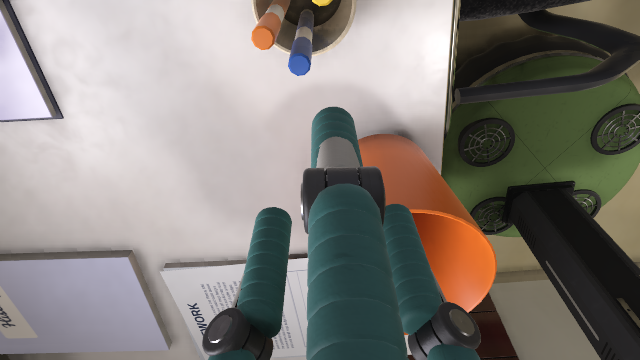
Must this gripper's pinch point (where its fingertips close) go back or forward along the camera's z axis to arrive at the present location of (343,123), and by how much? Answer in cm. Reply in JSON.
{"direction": "back", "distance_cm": 2.0}

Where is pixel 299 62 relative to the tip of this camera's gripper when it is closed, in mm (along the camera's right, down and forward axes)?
(-16, -76, 83)

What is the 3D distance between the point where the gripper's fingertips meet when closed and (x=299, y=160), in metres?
0.29

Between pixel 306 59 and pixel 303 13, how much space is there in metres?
0.12

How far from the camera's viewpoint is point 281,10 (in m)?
0.26

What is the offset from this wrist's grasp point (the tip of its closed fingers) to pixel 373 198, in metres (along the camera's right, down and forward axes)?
(0.005, -0.007, -0.057)

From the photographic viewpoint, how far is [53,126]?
39.7 cm

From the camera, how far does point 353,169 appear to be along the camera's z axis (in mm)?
78

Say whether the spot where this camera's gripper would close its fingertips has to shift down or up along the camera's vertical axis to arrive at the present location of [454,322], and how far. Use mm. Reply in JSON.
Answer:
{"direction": "down", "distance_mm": 28}

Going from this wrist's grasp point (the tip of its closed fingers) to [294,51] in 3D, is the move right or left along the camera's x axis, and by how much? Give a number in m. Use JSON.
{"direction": "left", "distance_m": 0.019}

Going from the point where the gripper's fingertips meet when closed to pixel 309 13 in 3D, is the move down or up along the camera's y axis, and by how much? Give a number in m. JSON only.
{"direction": "up", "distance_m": 0.147}

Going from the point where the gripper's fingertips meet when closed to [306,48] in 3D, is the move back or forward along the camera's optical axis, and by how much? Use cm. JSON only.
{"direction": "forward", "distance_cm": 9.4}

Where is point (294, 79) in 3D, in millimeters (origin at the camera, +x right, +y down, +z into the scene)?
(-25, -97, 369)

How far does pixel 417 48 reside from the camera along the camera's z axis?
0.35m

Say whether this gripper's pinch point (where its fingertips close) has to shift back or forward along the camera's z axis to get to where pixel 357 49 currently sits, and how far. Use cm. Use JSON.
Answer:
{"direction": "forward", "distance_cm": 22.2}

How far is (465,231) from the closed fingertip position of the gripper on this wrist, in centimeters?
24.8

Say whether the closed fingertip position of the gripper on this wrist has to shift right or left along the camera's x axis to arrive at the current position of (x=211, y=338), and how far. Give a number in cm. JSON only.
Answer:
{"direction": "left", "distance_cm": 3.4}

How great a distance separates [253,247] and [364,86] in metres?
0.28

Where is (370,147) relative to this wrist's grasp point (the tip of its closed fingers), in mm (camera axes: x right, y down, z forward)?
(44, -42, 243)
